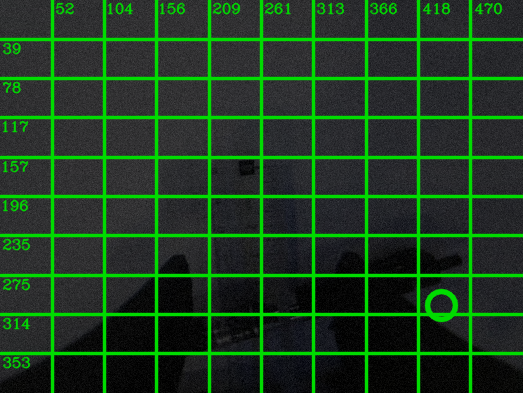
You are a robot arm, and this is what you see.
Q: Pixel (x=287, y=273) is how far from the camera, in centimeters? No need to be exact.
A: 15
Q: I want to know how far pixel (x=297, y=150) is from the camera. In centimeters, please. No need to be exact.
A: 14
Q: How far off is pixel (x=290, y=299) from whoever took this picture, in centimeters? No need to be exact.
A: 14
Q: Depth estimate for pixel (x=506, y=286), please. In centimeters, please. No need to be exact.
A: 15
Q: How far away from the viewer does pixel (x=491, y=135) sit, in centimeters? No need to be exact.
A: 14
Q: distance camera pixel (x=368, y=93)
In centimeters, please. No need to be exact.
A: 14
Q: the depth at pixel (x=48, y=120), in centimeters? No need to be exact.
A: 14
